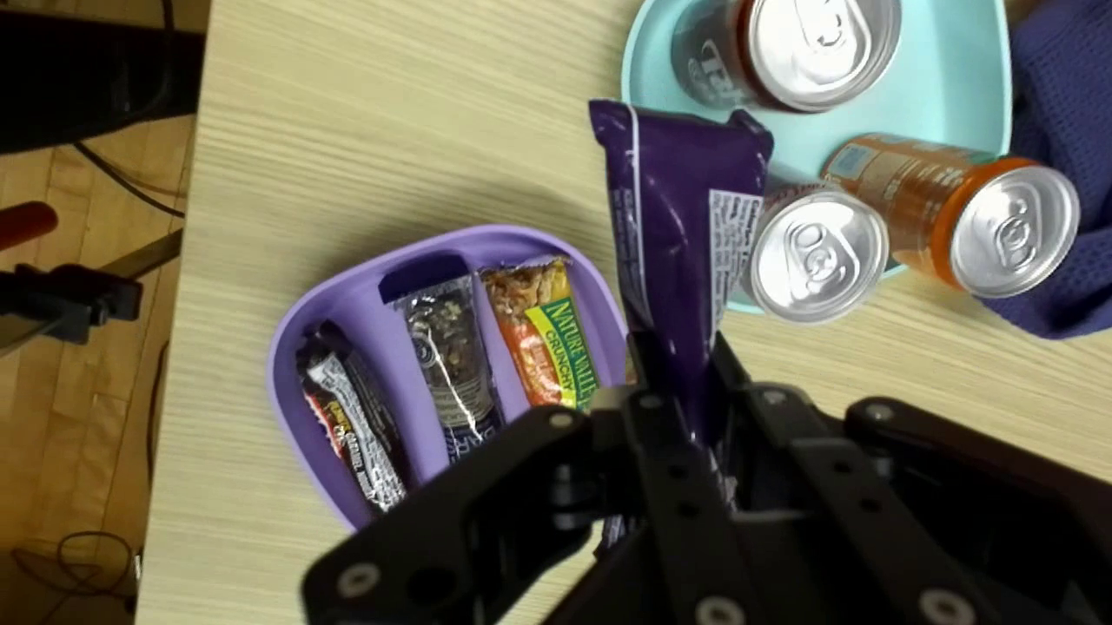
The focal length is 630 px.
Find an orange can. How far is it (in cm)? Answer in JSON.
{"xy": [937, 208], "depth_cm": 25.4}
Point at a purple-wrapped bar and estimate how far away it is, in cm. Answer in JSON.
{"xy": [677, 233], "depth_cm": 14.1}
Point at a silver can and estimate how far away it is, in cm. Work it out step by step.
Position in the image: (816, 256)
Endpoints: (808, 323), (830, 187)
Apparent span = √((830 − 808)² + (323 − 187)²) = 138 px
Physical span ≈ 5.5 cm
Depth = focal length × physical span ÷ apparent span = 630 × 5.5 ÷ 138 = 25.1 cm
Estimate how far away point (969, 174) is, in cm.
25.0
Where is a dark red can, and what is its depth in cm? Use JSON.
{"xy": [786, 57], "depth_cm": 21.8}
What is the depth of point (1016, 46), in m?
0.311
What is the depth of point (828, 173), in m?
0.334
